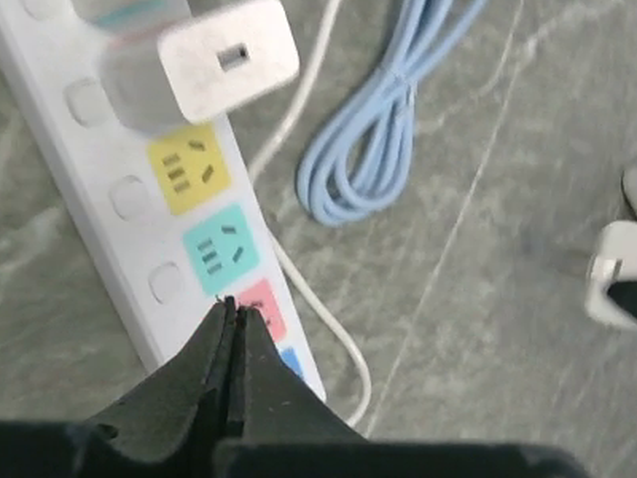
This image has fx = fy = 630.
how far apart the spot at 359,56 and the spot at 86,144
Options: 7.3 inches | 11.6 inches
7.3 inches
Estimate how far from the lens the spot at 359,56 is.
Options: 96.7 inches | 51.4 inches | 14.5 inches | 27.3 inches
14.5 inches
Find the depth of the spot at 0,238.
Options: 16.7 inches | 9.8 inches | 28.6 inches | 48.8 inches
9.8 inches
